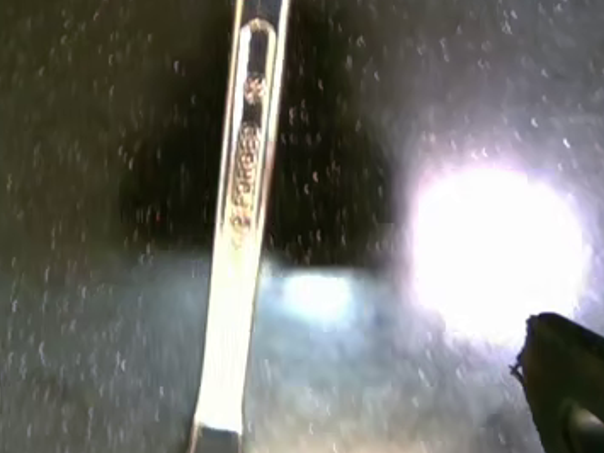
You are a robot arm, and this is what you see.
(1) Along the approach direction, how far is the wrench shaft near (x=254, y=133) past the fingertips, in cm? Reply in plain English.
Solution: That'd be 5.6 cm.
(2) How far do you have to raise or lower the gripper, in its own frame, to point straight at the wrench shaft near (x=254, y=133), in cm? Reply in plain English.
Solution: Approximately 1.6 cm up.
